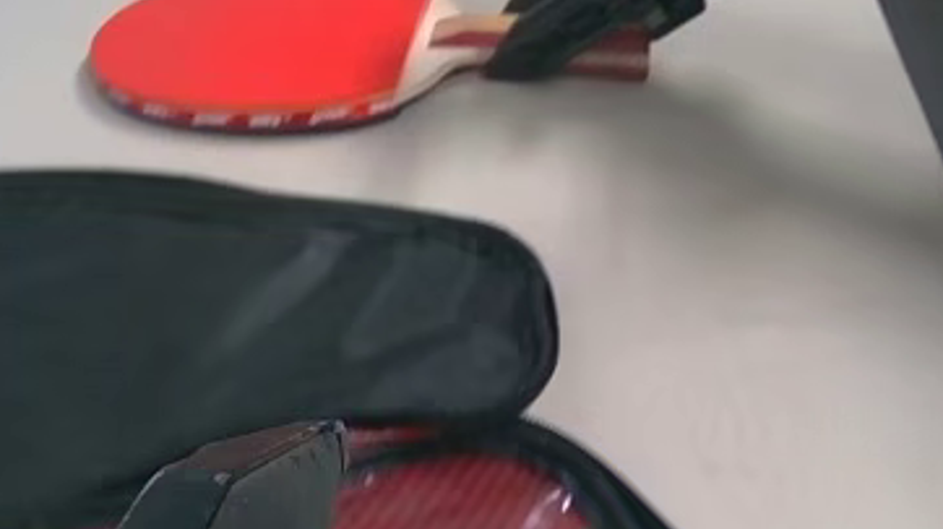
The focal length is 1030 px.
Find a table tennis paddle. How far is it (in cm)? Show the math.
Pixel: (308, 45)
Opposite edges: (92, 49), (491, 49)
Size in the image = 491 - 92 = 399 px
True size ~ 17.7 cm
Depth = focal length * true size / size in the image = 1030 * 17.7 / 399 = 45.7 cm
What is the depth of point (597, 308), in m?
0.343
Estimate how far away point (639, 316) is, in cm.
34.0
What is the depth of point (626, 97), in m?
0.450
